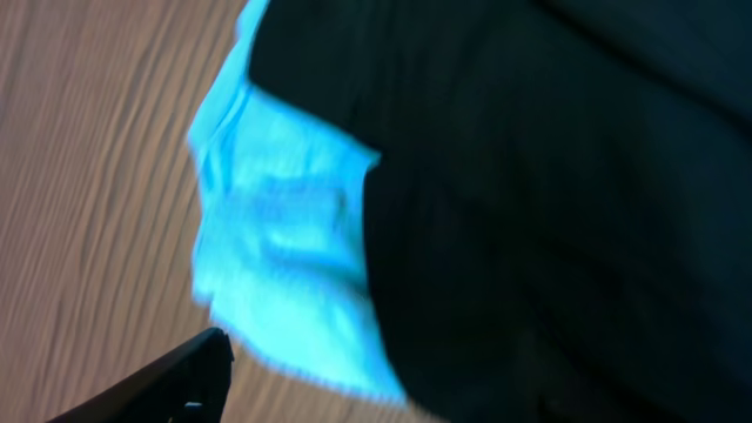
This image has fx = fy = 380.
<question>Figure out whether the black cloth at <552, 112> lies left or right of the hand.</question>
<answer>right</answer>
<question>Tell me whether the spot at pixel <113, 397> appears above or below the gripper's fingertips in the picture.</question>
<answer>below</answer>
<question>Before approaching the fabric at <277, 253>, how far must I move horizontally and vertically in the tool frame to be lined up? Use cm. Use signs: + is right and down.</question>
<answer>-5.1, 3.3</answer>
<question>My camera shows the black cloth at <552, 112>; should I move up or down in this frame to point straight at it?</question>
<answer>up</answer>
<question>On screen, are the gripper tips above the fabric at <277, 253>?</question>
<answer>no</answer>
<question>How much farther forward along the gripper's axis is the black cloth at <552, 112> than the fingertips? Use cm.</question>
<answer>10.0</answer>
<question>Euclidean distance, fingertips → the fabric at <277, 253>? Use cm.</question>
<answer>11.8</answer>
